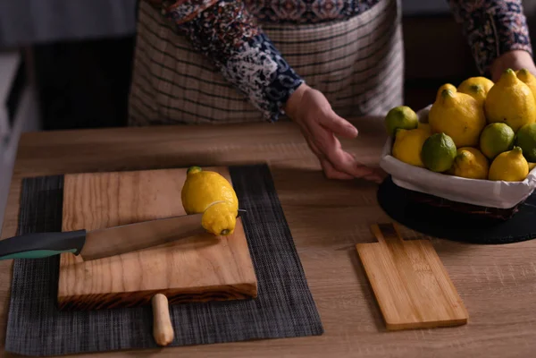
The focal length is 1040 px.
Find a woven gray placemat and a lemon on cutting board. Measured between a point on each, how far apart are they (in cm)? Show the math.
Woven gray placemat: pixel (188, 319), depth ≈ 139.8 cm
Lemon on cutting board: pixel (211, 200), depth ≈ 152.1 cm
Gap across the image ≈ 15.9 cm
Depth gap = 152.1 − 139.8 = 12.3 cm
Distance = √(gap across the image² + depth gap²) = √(15.9² + 12.3²) = 20.1 cm
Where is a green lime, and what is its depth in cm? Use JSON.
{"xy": [439, 152], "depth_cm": 152.1}
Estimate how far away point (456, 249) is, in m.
1.553
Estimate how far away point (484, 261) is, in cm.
152.2
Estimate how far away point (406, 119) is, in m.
1.611
